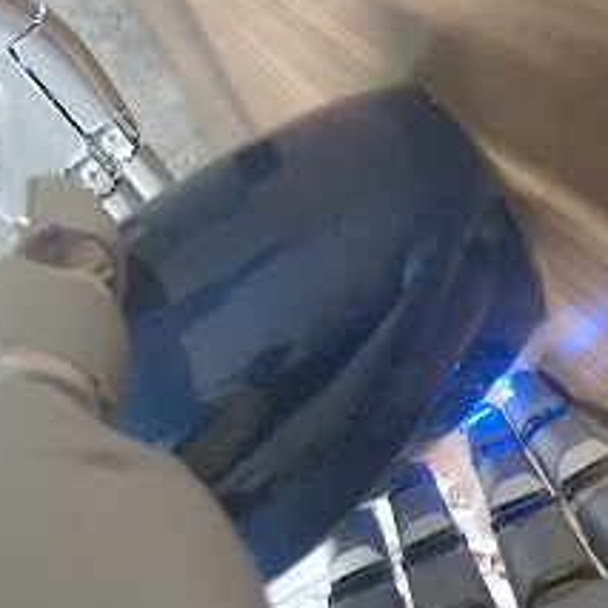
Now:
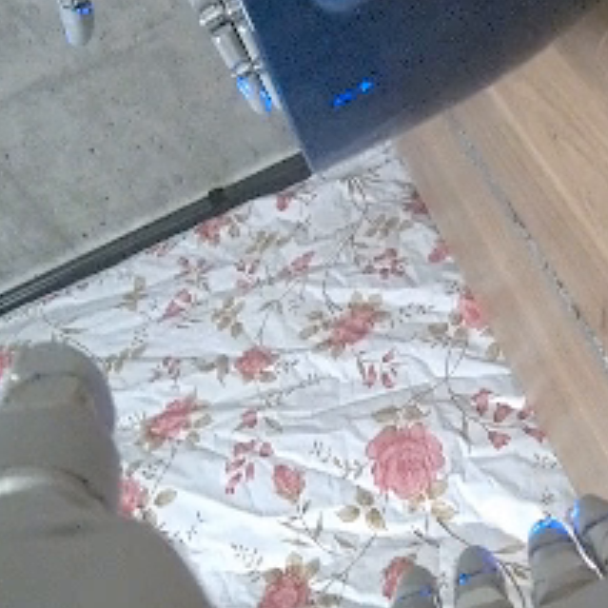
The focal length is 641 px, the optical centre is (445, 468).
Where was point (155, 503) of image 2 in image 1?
out of view
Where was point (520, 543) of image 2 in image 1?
out of view
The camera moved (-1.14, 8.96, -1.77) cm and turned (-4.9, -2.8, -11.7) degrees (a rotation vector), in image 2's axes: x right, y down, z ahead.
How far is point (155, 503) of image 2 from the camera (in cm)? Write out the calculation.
In image 1: out of view, so can't triangulate
Depth by eye ≈ 69.6 cm
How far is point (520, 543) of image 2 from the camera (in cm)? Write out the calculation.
In image 1: out of view, so can't triangulate
Depth by eye ≈ 59.1 cm
